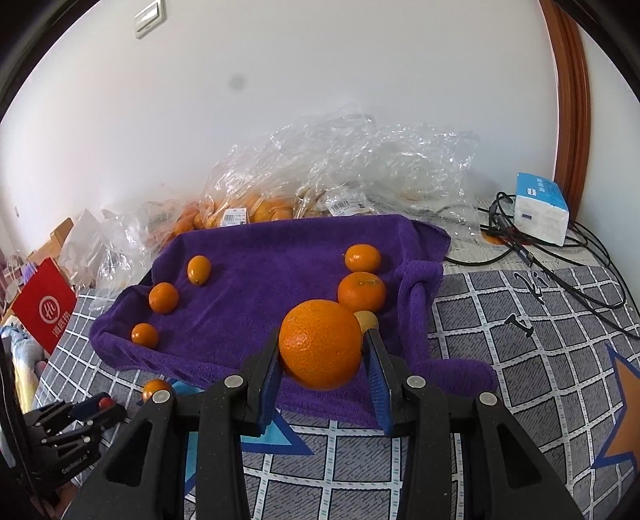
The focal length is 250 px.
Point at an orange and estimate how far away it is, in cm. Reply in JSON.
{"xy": [321, 336], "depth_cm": 9.4}
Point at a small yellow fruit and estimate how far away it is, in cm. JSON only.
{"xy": [367, 320], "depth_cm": 17.8}
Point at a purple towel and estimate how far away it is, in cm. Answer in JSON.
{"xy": [270, 266], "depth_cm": 28.8}
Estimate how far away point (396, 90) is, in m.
0.305
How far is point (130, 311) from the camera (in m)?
0.232
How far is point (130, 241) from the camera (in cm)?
33.9
